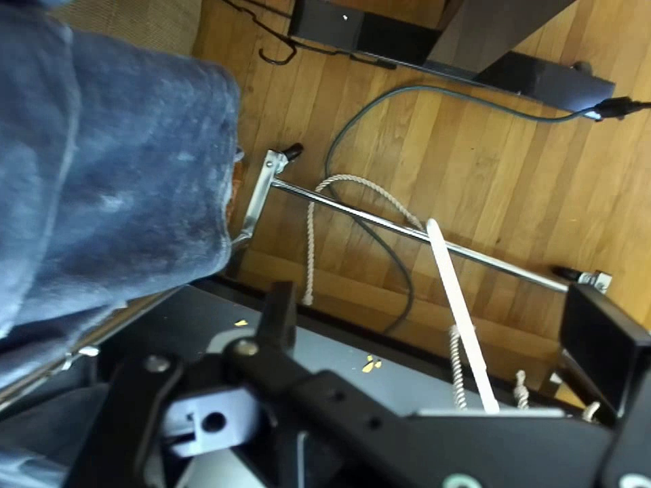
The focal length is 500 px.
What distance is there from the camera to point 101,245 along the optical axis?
30.6 centimetres

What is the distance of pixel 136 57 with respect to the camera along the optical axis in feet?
0.887

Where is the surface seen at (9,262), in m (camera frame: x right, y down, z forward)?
(-0.114, 0.007, 0.181)

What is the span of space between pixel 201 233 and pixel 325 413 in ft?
1.231

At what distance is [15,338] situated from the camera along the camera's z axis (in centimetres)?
29.2

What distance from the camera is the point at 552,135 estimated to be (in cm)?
102.4

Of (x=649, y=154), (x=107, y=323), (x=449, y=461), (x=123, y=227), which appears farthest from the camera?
(x=649, y=154)

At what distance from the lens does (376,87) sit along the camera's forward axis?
1.033m

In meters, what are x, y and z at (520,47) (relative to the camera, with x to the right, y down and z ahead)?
(0.399, -0.402, 1.013)

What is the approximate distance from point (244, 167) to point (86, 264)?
0.806 metres

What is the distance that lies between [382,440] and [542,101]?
0.960 m

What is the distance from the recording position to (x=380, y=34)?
2.959 ft

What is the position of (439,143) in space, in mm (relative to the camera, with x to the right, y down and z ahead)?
(238, -211, 1041)

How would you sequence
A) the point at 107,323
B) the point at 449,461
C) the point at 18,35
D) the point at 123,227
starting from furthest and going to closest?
the point at 107,323 > the point at 123,227 > the point at 18,35 > the point at 449,461

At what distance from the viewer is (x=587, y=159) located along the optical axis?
1.028m

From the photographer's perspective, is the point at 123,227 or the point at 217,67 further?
the point at 217,67

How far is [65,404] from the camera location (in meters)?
0.556

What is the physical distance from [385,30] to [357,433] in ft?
3.030

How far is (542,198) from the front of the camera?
3.419 ft

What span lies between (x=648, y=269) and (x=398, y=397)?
0.724 m

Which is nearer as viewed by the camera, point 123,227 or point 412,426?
point 412,426

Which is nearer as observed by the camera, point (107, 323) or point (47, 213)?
point (47, 213)

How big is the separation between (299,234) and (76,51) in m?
0.875
